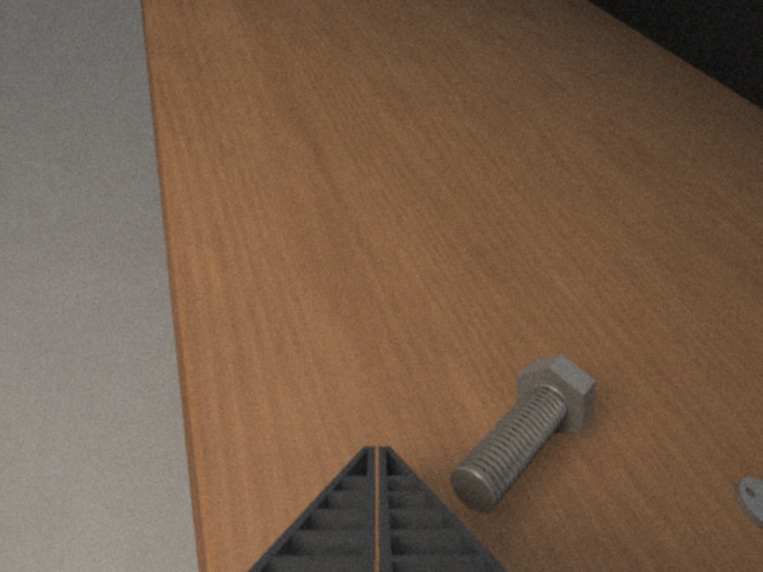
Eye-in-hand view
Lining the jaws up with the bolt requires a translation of 0.047m right and 0.001m up.
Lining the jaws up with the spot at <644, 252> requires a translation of 0.164m right and 0.061m up.
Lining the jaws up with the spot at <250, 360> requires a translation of 0.043m left and 0.021m up.
